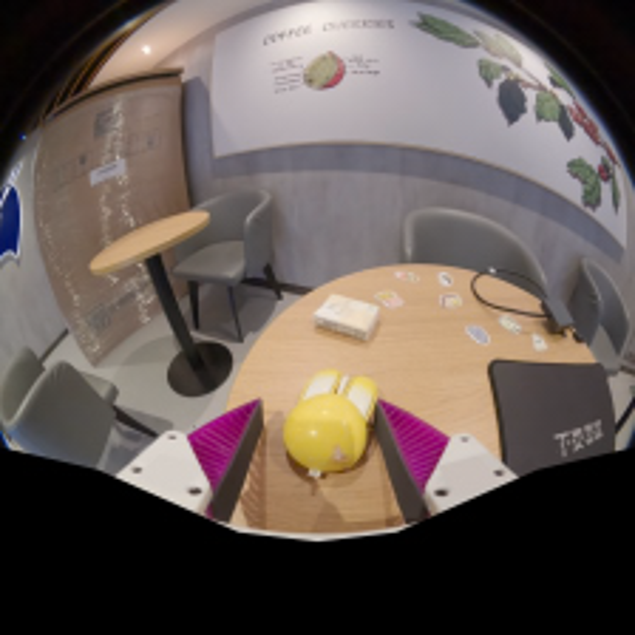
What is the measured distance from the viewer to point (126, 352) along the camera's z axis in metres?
1.394

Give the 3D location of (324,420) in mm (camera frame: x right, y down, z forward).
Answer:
(4, 60, 134)

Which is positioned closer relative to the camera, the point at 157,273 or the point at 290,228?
the point at 157,273

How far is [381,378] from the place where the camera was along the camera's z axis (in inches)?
8.94

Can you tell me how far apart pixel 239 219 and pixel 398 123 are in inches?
46.11

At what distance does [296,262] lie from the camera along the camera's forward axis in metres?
1.621

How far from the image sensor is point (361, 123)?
36.31 inches

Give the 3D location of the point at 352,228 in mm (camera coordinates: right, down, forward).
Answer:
(198, -500, 1335)

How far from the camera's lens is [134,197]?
1.149 m

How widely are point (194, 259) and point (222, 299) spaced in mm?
462

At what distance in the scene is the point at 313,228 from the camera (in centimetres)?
142.7

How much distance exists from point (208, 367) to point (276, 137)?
1352 millimetres

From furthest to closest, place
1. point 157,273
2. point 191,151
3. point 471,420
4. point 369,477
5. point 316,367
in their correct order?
point 191,151 > point 157,273 > point 316,367 > point 471,420 > point 369,477

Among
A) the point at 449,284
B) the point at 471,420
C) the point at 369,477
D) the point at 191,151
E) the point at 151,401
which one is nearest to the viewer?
the point at 369,477

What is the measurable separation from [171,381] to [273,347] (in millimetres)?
1242

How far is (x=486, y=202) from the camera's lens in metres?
0.929

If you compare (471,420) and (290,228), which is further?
(290,228)

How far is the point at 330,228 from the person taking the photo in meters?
1.385

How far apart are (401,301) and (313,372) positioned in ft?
0.546

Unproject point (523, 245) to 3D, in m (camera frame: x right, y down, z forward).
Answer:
(0.850, -0.296, 0.722)

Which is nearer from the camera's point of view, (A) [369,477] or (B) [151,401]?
(A) [369,477]

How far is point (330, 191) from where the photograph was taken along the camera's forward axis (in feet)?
4.091

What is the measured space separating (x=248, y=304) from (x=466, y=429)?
1683 mm
